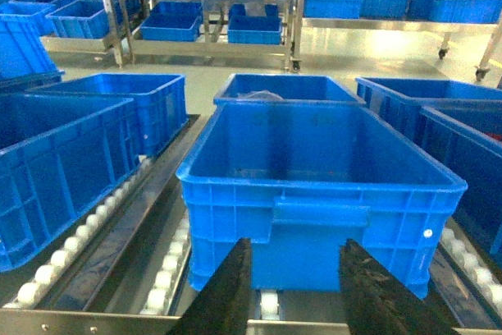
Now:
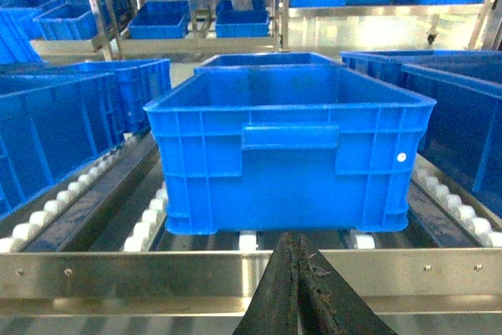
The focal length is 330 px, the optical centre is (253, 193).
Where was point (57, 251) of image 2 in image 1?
[84, 310]
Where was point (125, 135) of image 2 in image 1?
[140, 157]
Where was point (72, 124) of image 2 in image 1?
[93, 156]
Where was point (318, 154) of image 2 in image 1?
[346, 228]
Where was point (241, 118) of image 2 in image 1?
[274, 192]
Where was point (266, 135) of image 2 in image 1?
[298, 211]
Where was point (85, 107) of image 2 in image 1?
[106, 138]
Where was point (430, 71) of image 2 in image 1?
[451, 121]
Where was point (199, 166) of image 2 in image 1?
[228, 232]
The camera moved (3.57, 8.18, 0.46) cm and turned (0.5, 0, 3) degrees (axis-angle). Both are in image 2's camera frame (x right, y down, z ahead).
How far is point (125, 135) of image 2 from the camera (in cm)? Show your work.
In image 1: (140, 157)
Lens distortion: small
Corrected for the turn = (140, 157) rotated by (-0.5, 0, -3) degrees = (138, 166)
Disparity in y = 166 - 135 = 31 px
Pixels from centre = 166 - 193 = -27 px
Depth = (focal length * move down - pixels from centre * move ahead) / disparity = (330 * 8.18 - (-27) * 0.46) / 31 = (2699.4 - (-12.42)) / 31 = 2711.82 / 31 = 87.5 cm
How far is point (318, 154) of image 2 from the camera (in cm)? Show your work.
In image 1: (346, 228)
Lens distortion: small
Corrected for the turn = (346, 228) rotated by (-0.5, 0, -3) degrees = (348, 226)
Disparity in y = 226 - 154 = 72 px
Pixels from centre = 226 - 193 = 33 px
Depth = (focal length * move down - pixels from centre * move ahead) / disparity = (330 * 8.18 - 33 * 0.46) / 72 = (2699.4 - 15.18) / 72 = 2684.22 / 72 = 37.3 cm
